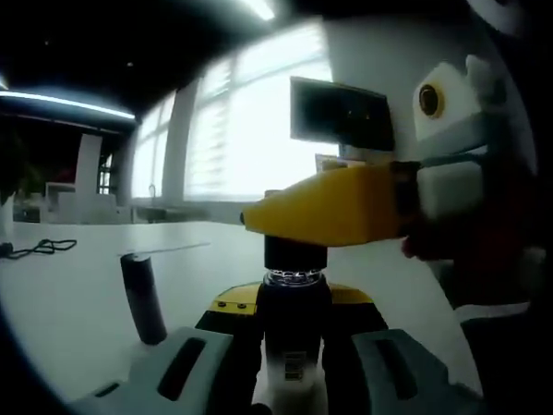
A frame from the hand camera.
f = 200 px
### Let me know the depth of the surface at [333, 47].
Approximately 44.5 inches.

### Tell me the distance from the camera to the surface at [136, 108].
Approximately 102.1 inches.

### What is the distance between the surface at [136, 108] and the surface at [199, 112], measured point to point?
Approximately 78.2 inches.

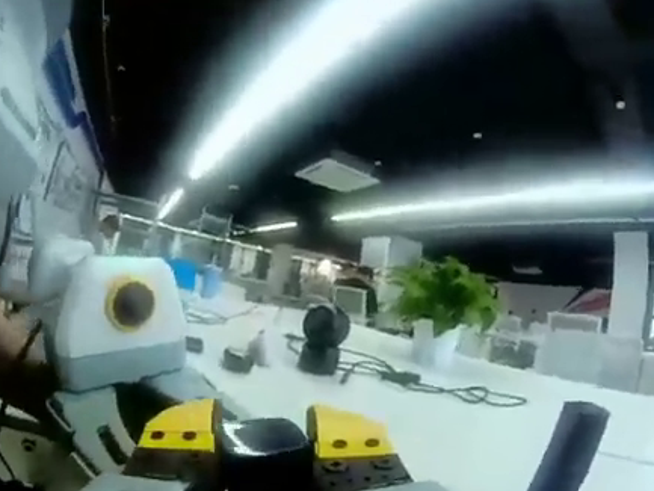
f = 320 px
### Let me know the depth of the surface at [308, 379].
Approximately 21.1 inches.

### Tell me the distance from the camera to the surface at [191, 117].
Approximately 130.2 inches.

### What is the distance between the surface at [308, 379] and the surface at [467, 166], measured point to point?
Approximately 133.4 inches.

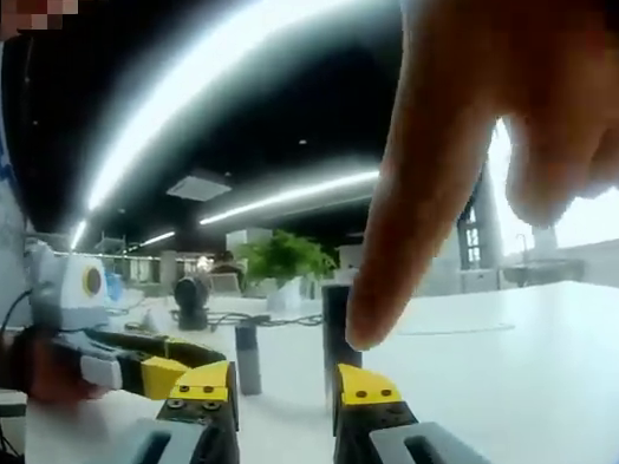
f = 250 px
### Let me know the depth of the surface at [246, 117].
Approximately 99.2 inches.

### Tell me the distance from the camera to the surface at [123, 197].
Approximately 144.5 inches.

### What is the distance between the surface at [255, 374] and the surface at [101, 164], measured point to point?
Approximately 157.0 inches.

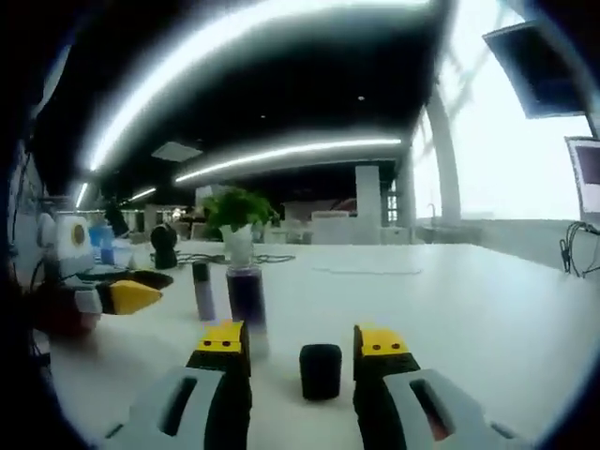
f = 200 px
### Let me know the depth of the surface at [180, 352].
Approximately 5.7 inches.

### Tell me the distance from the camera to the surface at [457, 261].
Approximately 18.8 inches.

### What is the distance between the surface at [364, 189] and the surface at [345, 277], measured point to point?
Approximately 172.3 inches.

